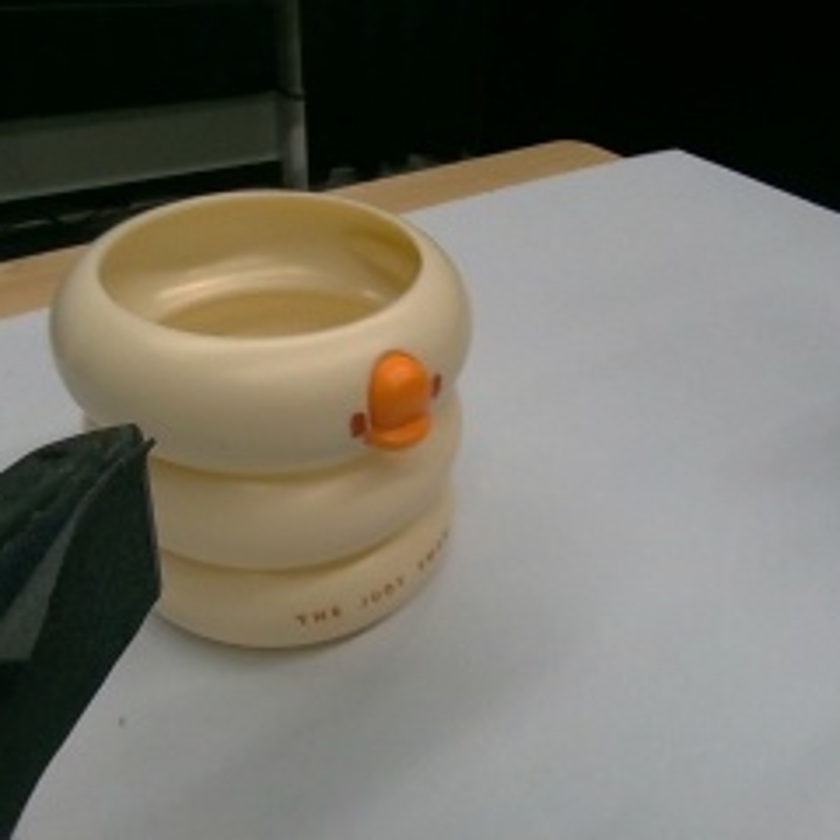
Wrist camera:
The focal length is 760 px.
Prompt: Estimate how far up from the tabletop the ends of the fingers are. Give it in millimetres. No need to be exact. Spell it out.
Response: One hundred ten millimetres

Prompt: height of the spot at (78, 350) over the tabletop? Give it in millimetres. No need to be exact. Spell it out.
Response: Ninety millimetres

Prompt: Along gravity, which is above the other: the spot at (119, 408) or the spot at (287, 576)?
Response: The spot at (119, 408)

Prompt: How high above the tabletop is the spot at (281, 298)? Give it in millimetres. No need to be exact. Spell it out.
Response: Sixty-eight millimetres

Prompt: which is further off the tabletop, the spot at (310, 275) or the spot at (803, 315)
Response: The spot at (310, 275)

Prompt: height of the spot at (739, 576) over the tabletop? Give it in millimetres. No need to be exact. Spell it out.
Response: Zero millimetres

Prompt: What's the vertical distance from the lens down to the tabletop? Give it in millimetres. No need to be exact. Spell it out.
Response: One hundred eighty-five millimetres

